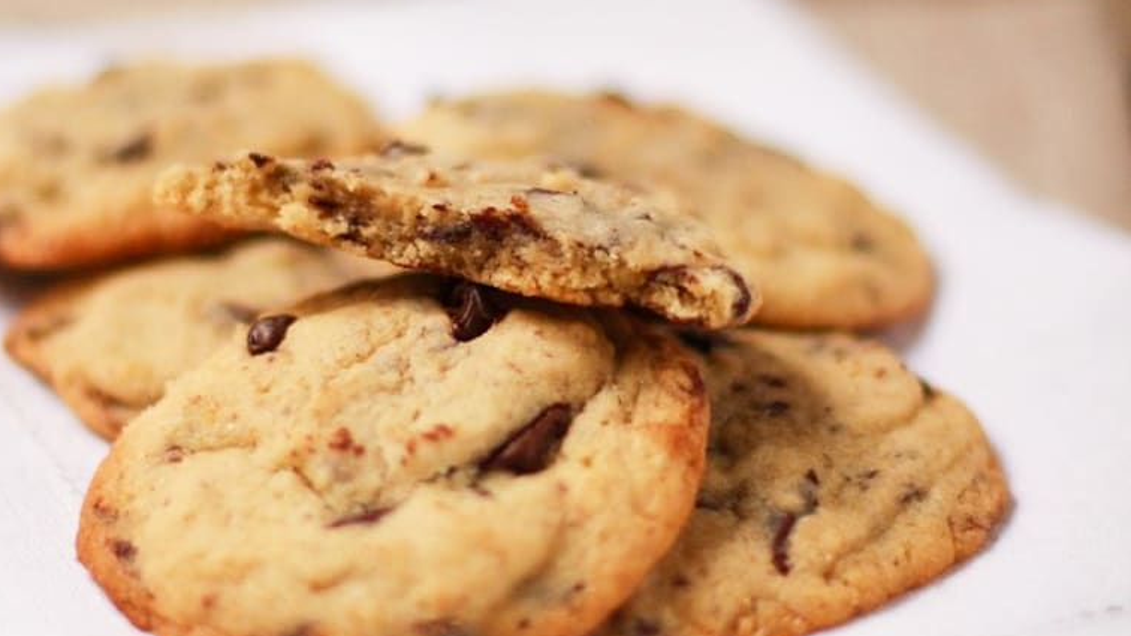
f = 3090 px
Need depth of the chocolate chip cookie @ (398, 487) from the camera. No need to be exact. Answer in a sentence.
The depth of the chocolate chip cookie @ (398, 487) is 0.34 m.

